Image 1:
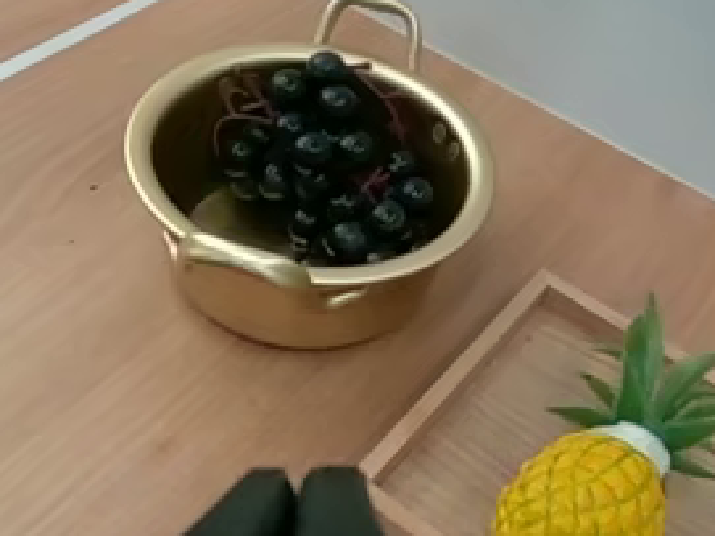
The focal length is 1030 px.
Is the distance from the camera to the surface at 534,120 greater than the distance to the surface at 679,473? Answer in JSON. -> {"result": true}
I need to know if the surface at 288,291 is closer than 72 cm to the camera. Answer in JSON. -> {"result": true}
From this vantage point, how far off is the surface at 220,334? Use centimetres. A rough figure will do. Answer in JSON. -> {"result_cm": 47}
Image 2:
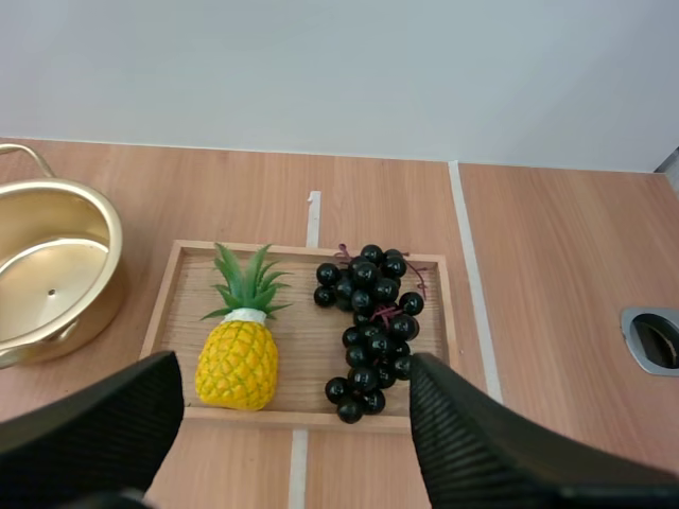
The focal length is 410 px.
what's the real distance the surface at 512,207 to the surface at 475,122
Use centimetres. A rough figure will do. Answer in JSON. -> {"result_cm": 10}
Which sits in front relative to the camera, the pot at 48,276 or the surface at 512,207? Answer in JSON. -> {"result": "pot at 48,276"}
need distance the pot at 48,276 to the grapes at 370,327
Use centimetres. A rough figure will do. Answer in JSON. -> {"result_cm": 30}
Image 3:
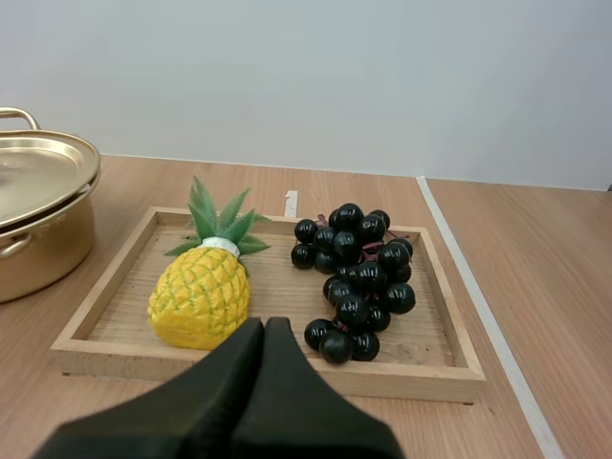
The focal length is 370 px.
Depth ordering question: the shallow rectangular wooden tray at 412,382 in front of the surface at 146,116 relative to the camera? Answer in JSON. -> {"result": true}
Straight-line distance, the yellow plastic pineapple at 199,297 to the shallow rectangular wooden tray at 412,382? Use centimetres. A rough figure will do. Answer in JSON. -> {"result_cm": 14}
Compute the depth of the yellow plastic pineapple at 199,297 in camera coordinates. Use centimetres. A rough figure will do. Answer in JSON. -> {"result_cm": 21}
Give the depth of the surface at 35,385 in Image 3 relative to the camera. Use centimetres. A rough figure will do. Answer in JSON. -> {"result_cm": 22}
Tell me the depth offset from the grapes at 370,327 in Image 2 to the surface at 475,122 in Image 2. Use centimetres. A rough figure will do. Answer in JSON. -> {"result_cm": 12}
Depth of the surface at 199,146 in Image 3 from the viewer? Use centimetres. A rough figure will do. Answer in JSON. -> {"result_cm": 47}
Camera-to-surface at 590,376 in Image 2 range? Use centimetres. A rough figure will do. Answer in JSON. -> {"result_cm": 37}
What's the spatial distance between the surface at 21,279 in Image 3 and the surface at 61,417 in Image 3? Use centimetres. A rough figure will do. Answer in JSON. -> {"result_cm": 11}
